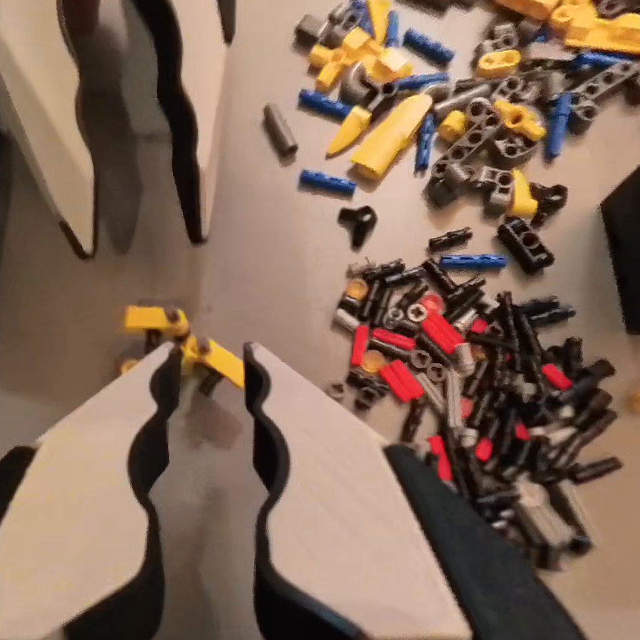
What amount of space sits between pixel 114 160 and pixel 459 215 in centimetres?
15.1

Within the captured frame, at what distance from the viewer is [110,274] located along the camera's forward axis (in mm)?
207

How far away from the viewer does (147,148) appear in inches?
9.09

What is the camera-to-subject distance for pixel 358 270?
0.696ft

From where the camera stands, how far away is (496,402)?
19.6 cm

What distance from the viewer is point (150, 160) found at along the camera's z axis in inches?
9.01

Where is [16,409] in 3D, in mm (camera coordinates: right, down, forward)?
(-124, 36, 181)

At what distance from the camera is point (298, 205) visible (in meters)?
0.226

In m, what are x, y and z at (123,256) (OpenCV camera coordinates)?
(-0.086, -0.027, 0.210)

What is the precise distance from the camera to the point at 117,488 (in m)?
0.077

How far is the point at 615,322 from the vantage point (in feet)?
0.712

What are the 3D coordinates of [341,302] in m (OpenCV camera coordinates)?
(0.005, -0.005, 0.205)

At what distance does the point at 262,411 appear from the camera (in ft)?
0.340
